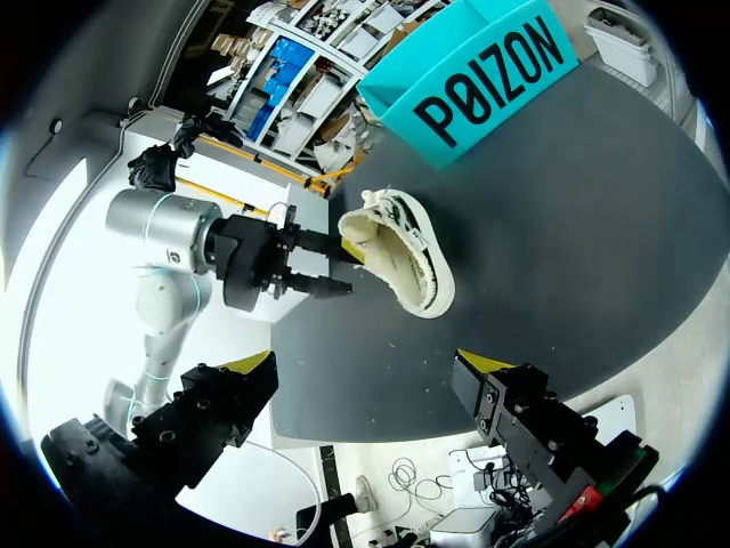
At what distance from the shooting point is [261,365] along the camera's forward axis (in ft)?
0.323

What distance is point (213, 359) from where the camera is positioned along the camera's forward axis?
128.5 cm

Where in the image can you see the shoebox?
(479, 69)

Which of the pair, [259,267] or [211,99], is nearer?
[259,267]

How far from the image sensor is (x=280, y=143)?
204.4 centimetres

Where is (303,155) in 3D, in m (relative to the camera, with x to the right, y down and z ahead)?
(-0.726, -1.332, 2.492)

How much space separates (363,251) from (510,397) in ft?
1.035

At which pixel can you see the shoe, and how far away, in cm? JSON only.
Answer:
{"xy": [399, 257], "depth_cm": 38.3}

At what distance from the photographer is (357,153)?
7.067 ft

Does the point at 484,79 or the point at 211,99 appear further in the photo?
the point at 211,99

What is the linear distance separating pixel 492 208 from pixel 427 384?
0.263 metres

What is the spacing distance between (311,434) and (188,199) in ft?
1.789

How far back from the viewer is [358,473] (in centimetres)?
120.7

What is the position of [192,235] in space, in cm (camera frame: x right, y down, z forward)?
(-19.4, -3.9, 21.4)

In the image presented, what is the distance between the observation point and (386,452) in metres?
1.124

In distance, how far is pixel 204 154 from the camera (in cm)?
167.2

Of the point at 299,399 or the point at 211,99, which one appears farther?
the point at 211,99

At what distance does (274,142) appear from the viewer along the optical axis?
2.137 m

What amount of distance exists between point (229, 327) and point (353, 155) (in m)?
1.988
